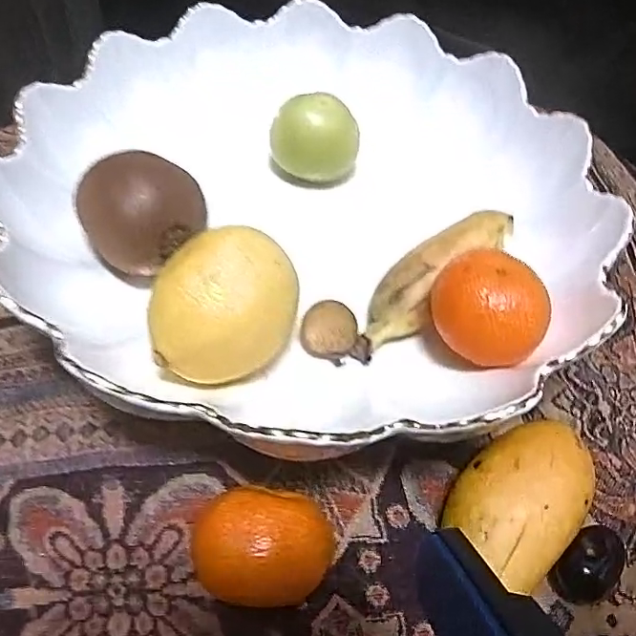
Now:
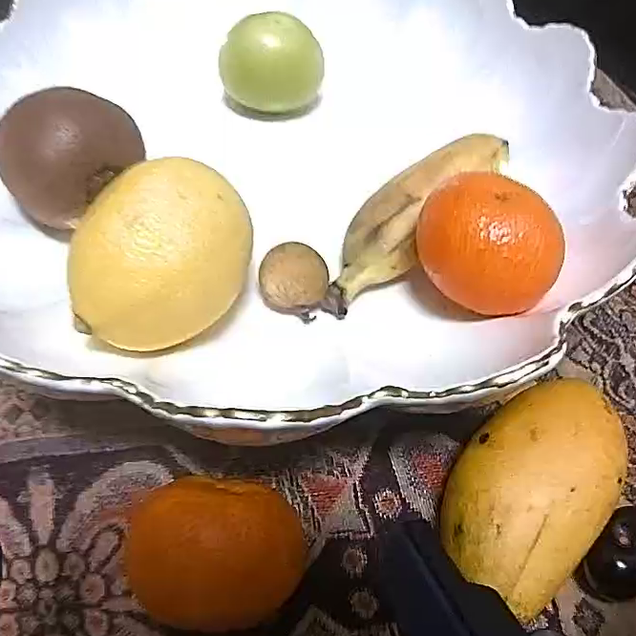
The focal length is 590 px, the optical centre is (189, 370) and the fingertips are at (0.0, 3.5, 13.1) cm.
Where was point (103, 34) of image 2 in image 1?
[169, 98]
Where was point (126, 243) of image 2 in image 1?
[202, 296]
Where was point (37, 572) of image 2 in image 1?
[109, 562]
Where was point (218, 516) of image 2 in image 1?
[268, 518]
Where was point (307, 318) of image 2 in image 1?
[338, 362]
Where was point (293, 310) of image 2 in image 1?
[327, 356]
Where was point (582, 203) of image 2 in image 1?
[567, 277]
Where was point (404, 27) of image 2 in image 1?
[430, 107]
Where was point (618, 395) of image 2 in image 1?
[593, 436]
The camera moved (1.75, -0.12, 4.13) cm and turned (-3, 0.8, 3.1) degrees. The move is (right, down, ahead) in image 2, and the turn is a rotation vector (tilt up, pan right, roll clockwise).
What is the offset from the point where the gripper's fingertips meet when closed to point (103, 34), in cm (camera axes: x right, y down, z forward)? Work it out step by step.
Match in image 1: (169, 98)
Lens distortion: too large to triangulate
Estimated depth ≈ 25.4 cm
Right of the camera ≈ -4.2 cm
Down from the camera ≈ -16.5 cm
From the fingertips = (right, down, depth) - fingertips = (-4.2, -16.5, 25.4) - (0.0, 3.5, 13.1) = (-4.2, -20.0, 12.3) cm
Would closing now pinch that exact spot? no
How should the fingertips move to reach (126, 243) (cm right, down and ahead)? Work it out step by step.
Match in image 1: (202, 296)
Lens distortion: small
Without the rotation = (202, 296) rotated by (3, -0.8, -3.1) degrees = (189, 264)
Shift in x = 189 - 126 = 63 px
Pixels from centre = 189 - 189 = 0 px
Depth = (focal length × move right - pixels from centre × move ahead) / shift = (590 × 1.75 - 0 × 4.13) / 63 = (1032.5 - 0) / 63 = 1032.5 / 63 = 16.4 cm
Right of the camera = (x - centre x) × depth / focal length = (126 - 189) × 16.4 / 590 = -1.8 cm
Down from the camera = (y - centre y) × depth / focal length = (243 - 370) × 16.4 / 590 = -3.5 cm
From the fingertips = (right, down, depth) - fingertips = (-1.8, -3.5, 16.4) - (0.0, 3.5, 13.1) = (-1.8, -7.0, 3.3) cm
Would closing now pinch that exact spot? no
